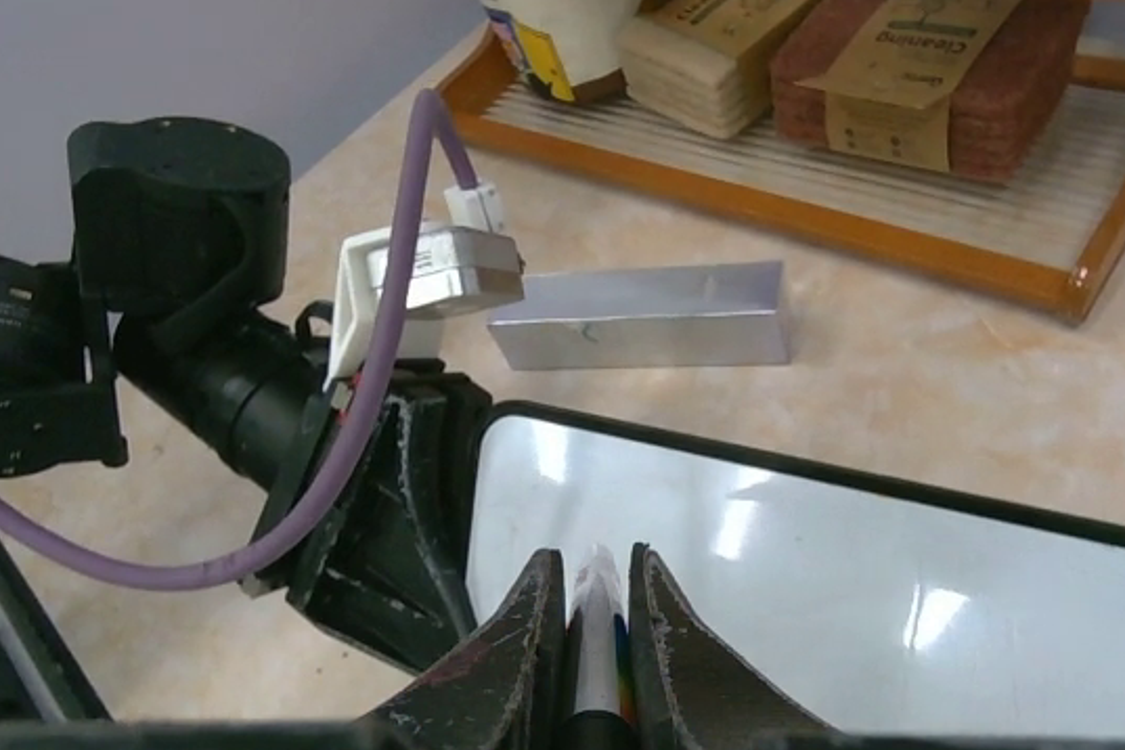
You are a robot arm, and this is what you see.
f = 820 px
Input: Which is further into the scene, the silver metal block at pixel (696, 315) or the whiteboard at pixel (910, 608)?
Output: silver metal block
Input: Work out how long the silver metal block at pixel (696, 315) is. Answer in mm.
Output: 168
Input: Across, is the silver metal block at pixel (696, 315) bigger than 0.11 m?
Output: No
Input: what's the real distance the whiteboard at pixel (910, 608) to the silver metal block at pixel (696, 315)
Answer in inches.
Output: 9.2
